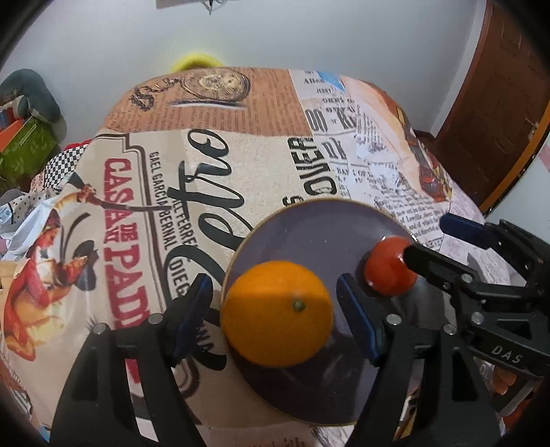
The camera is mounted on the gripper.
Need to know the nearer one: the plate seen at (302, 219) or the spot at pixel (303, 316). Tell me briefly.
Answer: That's the spot at pixel (303, 316).
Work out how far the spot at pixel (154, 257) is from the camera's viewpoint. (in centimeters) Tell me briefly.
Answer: Roughly 16.5 centimetres.
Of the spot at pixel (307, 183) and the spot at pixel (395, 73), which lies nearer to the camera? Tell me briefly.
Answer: It's the spot at pixel (307, 183).
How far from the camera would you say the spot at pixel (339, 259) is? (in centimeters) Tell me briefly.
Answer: Depth: 17.6 centimetres.
